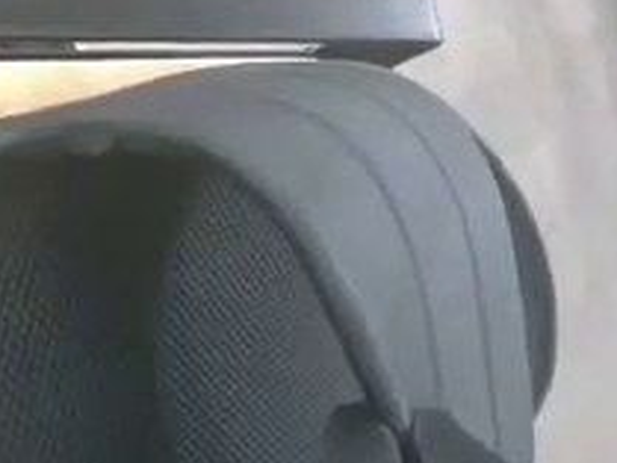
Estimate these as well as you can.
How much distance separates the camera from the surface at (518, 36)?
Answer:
Looks like 2.03 m.
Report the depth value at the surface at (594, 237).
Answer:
It's roughly 2.12 m from the lens.
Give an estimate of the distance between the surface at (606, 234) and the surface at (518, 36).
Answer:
About 0.48 m.
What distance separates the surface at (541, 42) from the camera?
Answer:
Looks like 2.10 m.
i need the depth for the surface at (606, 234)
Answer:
I'd estimate 2.15 m.
